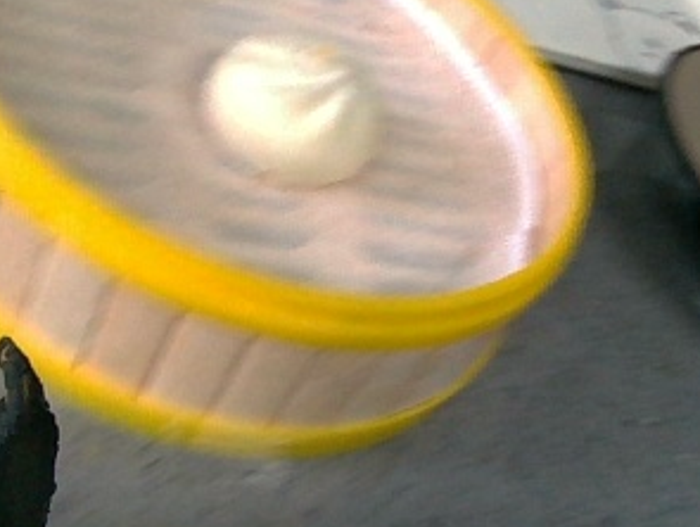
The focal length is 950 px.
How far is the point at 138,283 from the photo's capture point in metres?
0.212

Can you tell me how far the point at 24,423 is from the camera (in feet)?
0.300

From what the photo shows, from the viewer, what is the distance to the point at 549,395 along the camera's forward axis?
1.108 ft

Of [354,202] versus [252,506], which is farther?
[354,202]

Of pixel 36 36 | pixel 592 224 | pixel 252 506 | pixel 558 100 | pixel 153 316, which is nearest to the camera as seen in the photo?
pixel 153 316

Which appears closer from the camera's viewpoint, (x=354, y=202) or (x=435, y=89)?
(x=354, y=202)

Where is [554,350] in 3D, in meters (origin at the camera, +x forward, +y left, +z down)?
(0.355, -0.076, 0.032)

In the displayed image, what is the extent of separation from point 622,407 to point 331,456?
0.126 metres

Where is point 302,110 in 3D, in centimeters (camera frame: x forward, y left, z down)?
(30.1, 1.5, -4.9)

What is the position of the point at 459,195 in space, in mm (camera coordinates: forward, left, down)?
(341, -39, -25)

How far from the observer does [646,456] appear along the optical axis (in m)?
0.336

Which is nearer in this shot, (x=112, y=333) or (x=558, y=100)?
(x=112, y=333)

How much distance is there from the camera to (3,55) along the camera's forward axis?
0.913 feet

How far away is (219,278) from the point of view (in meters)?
0.216

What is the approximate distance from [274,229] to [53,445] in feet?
0.622

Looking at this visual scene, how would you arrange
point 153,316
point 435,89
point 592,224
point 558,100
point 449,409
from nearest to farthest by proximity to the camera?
point 153,316 < point 449,409 < point 558,100 < point 435,89 < point 592,224

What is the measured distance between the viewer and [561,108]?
34.2 centimetres

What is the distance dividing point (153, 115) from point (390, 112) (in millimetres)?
98

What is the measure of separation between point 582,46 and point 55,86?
1.154ft

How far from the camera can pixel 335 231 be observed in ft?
0.988

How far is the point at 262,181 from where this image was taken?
0.991 ft

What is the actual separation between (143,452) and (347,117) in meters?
0.124

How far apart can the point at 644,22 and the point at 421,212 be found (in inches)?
14.21
